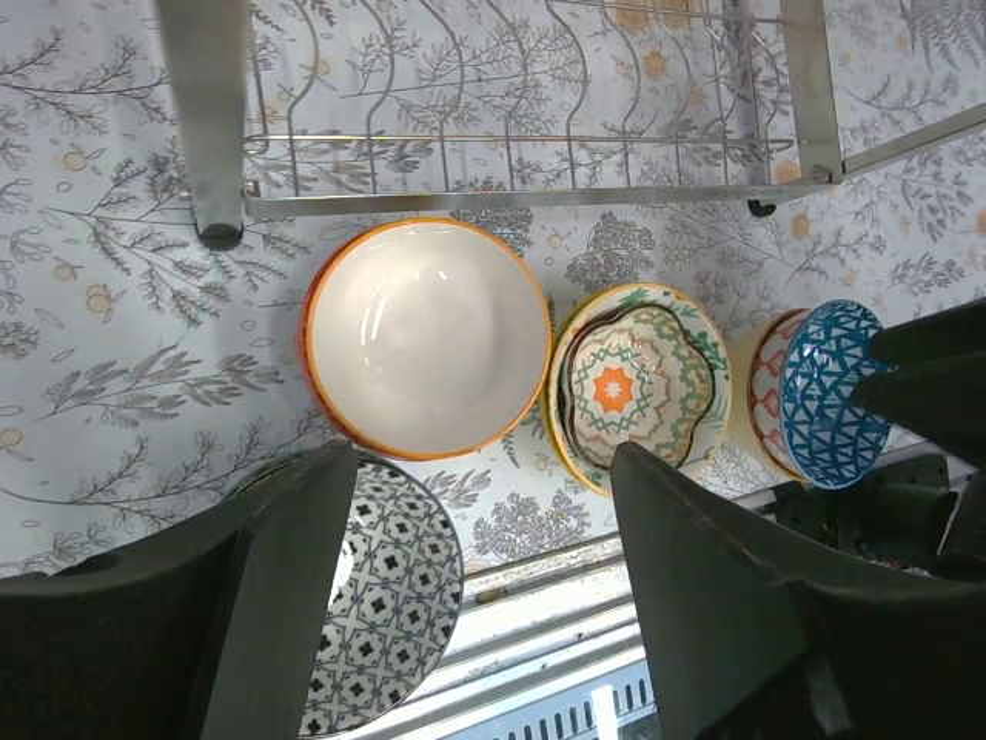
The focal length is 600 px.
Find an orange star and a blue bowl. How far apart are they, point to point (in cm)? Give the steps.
Orange star: pixel (613, 393), depth: about 36.6 cm
Blue bowl: pixel (837, 440), depth: about 39.8 cm
Gap across the image: about 16.0 cm
Depth gap = 39.8 - 36.6 = 3.2 cm
Total distance = sqrt(gap across the image^2 + depth gap^2) = sqrt(16.0^2 + 3.2^2) = 16.3 cm
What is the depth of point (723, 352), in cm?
35.1
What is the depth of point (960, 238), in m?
0.550
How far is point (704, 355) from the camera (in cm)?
35.4
